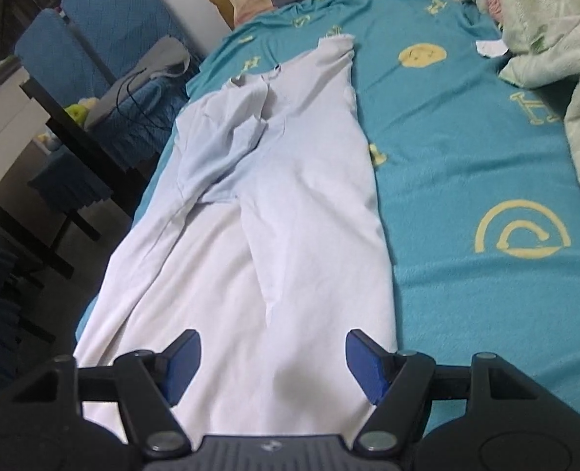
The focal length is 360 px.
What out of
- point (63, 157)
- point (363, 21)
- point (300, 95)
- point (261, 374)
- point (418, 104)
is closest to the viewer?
point (261, 374)

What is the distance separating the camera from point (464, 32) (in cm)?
43.0

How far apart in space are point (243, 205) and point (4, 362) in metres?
1.209

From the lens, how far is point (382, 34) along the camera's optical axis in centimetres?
49.4

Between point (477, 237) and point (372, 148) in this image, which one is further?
point (372, 148)

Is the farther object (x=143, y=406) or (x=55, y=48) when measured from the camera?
(x=55, y=48)

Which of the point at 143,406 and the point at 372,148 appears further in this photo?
the point at 372,148

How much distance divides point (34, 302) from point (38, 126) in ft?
4.002

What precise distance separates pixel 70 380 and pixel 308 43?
2.141 ft

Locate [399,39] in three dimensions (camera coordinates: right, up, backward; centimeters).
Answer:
(16.3, 29.1, -46.5)

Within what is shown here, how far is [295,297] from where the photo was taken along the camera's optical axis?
9.43 inches

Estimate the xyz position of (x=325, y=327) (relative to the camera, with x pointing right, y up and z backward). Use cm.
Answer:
(2.2, -5.7, -22.0)

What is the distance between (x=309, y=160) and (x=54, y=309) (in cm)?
152.0

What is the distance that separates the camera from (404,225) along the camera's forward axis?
0.861 feet

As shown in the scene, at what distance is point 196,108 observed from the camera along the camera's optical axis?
51.6 centimetres

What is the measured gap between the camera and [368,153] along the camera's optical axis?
0.311 meters

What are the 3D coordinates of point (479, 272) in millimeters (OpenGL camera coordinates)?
(123, -23, -213)

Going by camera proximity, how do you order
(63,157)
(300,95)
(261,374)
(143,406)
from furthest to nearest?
(63,157)
(300,95)
(261,374)
(143,406)

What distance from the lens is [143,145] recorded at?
3.736ft

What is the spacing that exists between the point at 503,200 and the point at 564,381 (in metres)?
0.141

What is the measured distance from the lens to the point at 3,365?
2.954ft

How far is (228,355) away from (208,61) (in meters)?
0.864

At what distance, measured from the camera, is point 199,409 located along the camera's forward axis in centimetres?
22.7
